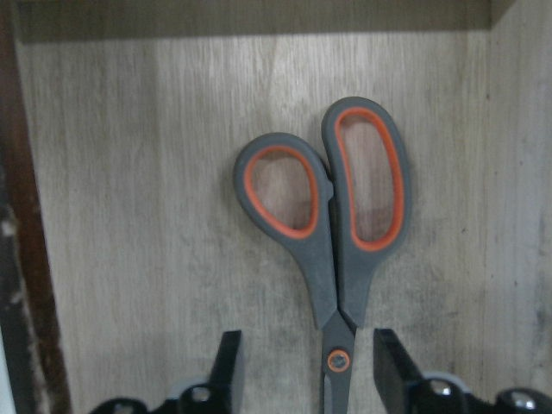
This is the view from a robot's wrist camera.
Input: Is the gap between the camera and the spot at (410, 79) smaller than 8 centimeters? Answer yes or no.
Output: No
